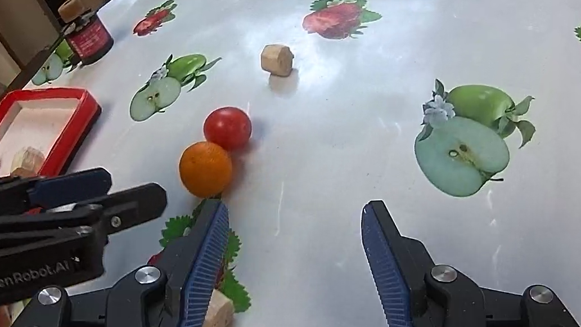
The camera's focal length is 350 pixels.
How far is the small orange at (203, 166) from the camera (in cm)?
21.6
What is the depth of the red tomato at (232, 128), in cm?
23.8
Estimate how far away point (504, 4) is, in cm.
27.4
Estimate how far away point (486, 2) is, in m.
0.282
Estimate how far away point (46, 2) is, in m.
1.541
